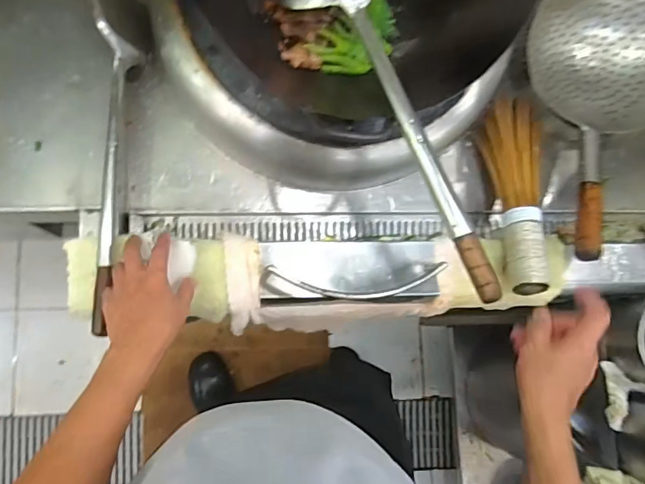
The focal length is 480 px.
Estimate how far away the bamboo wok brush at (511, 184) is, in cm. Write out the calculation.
Edge pixels: (505, 96), (516, 295)
True size parallel to the image plane ≈ 28.8 cm
Apparent size = sqrt((516 - 505)^2 + (295 - 96)^2) = 199 px
Distance = focal length * true size / apparent size = 480 * 28.8 / 199 = 69.5 cm
